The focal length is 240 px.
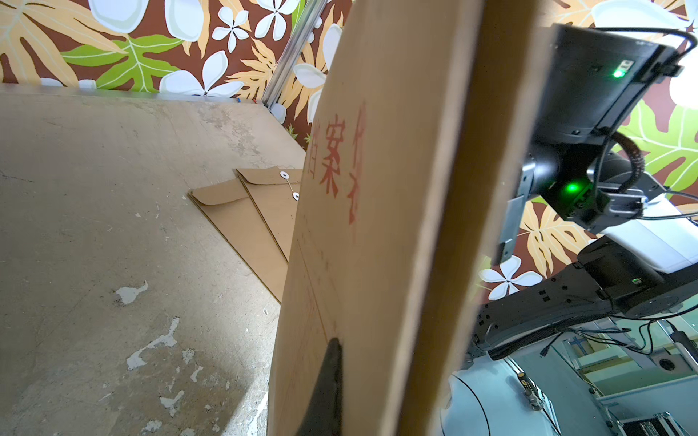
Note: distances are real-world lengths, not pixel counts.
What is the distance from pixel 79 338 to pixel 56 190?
0.601ft

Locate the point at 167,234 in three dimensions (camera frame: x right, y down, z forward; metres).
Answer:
(-0.264, 0.027, 0.359)

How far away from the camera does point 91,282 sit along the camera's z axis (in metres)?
0.277

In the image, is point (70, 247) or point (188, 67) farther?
point (188, 67)

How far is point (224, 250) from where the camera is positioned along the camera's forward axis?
0.400 metres

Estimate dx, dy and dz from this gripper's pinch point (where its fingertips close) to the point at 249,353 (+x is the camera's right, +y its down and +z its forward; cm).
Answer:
(-13.3, 12.8, 24.0)

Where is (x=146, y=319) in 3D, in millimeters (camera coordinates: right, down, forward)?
(-235, 116, 287)

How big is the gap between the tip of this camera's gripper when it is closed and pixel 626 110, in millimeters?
222

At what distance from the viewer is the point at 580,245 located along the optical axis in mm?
593

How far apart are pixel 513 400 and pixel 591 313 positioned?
46.8 centimetres

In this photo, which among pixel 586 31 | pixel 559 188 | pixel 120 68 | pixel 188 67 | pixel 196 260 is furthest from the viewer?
pixel 188 67

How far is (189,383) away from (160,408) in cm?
3.0

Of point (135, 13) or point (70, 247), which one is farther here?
point (135, 13)

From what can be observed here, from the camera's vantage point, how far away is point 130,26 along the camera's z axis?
42.3 centimetres

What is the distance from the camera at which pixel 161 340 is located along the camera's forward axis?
11.21 inches

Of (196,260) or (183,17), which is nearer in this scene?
(196,260)

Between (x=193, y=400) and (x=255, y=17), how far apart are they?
71.3cm

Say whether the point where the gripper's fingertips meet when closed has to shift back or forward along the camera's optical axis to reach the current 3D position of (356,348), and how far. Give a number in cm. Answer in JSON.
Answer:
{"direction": "back", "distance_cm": 2.6}

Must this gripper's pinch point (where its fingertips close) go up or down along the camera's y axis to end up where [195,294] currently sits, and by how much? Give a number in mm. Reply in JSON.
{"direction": "down", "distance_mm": 52}

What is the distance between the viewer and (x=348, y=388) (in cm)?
7.0

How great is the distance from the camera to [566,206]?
0.210m

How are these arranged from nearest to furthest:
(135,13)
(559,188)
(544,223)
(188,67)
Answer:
(559,188) < (135,13) < (188,67) < (544,223)

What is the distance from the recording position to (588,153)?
0.621 ft

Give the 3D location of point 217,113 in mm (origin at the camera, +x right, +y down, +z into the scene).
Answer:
(-317, -232, 602)

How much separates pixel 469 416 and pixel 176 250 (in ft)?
2.129

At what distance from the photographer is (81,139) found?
363mm

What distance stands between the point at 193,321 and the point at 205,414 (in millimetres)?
100
